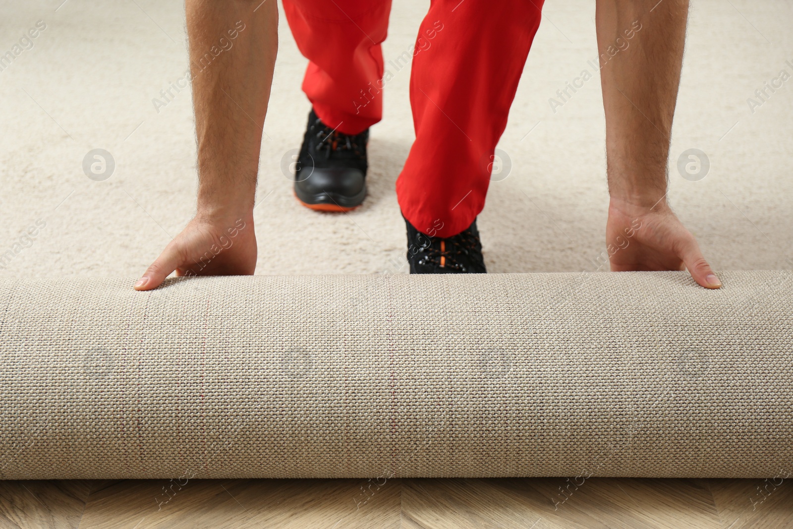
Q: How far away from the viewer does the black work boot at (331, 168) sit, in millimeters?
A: 1173 millimeters
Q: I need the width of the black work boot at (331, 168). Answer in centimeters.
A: 10.0 centimeters
